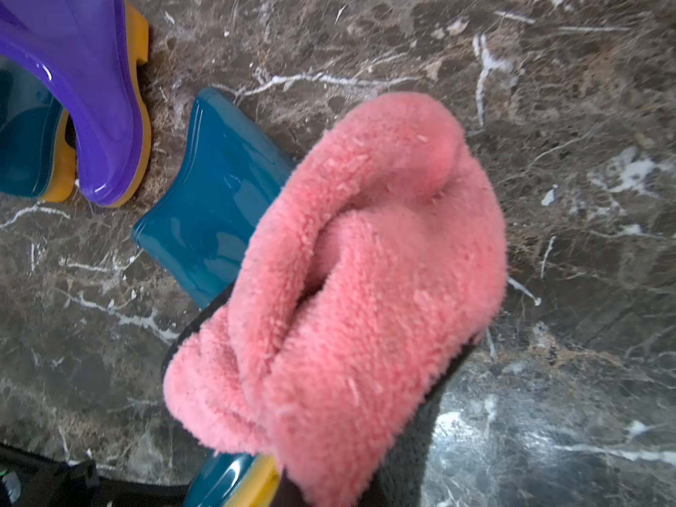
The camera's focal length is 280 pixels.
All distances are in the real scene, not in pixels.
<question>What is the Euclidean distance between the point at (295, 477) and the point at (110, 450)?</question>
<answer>38.8 cm</answer>
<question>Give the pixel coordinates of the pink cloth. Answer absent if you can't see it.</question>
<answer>(364, 285)</answer>
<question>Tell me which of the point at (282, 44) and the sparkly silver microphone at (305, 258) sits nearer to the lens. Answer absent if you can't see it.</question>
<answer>absent</answer>
